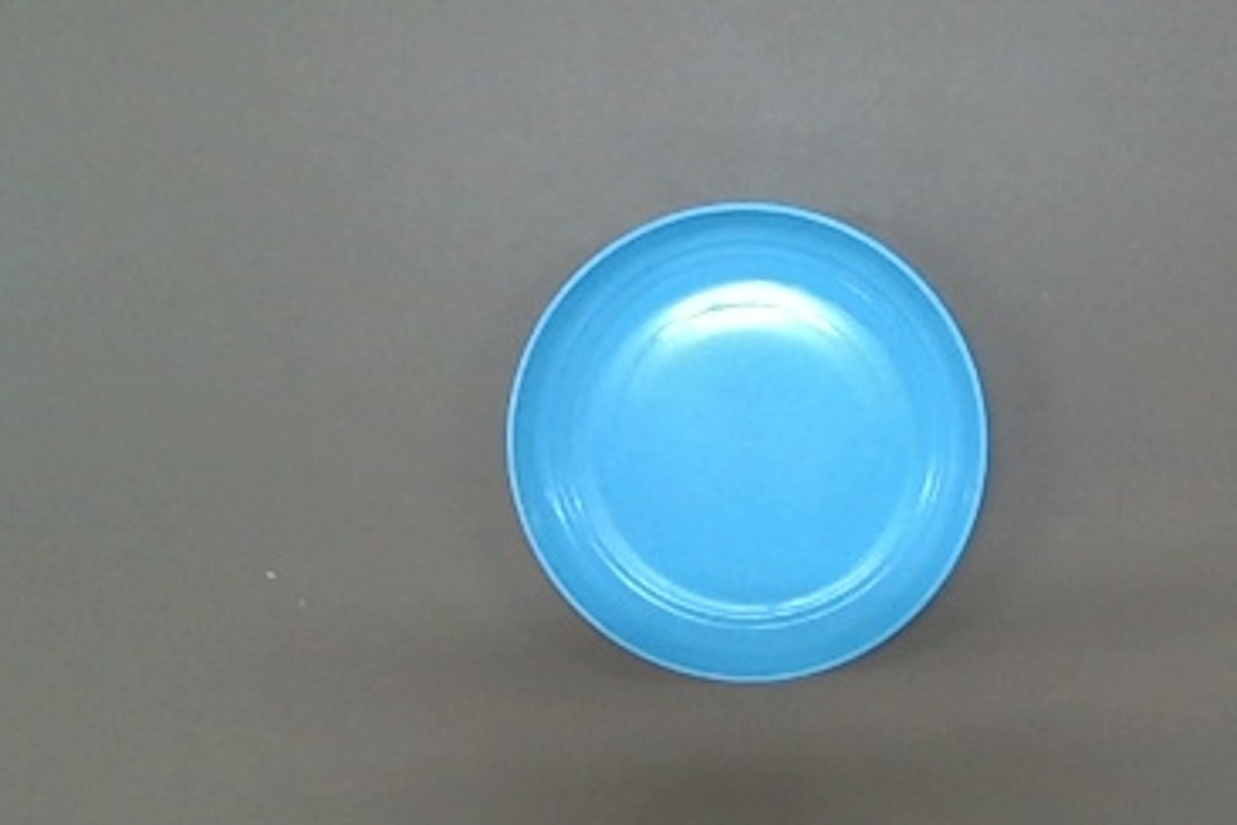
The span of the blue plate at (745, 417) from edge to edge is 19.6 cm.
The distance between the lens and the blue plate at (745, 417) is 55.4 cm.
